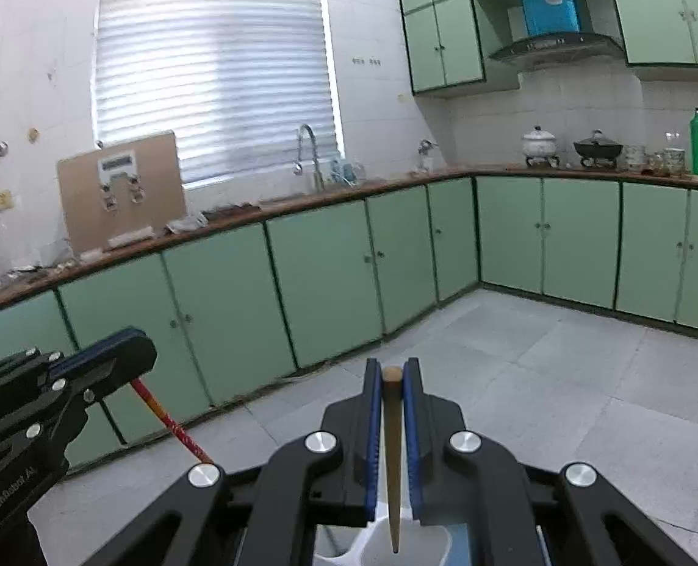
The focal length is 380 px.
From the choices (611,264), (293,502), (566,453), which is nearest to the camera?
(293,502)

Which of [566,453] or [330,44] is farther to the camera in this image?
[330,44]

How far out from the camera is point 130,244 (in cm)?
129.1

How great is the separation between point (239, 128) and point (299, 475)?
2.064 m

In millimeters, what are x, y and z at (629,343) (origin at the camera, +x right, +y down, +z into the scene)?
(1334, 300, 1412)

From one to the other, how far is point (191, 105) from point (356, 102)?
105.0cm

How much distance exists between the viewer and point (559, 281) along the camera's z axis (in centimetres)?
188.8

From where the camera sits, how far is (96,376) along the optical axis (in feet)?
0.422

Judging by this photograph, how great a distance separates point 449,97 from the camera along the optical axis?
101.03 inches

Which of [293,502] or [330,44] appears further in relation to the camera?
[330,44]

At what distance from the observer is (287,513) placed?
0.062 meters

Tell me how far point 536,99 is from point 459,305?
1.513 metres

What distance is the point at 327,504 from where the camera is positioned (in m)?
0.068

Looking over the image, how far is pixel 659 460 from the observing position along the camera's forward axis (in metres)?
0.780

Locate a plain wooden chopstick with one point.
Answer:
(393, 466)

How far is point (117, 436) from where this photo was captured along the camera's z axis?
1.220 metres

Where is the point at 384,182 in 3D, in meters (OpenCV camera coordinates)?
(0.185, -0.538, 1.947)

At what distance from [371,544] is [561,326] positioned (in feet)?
5.907
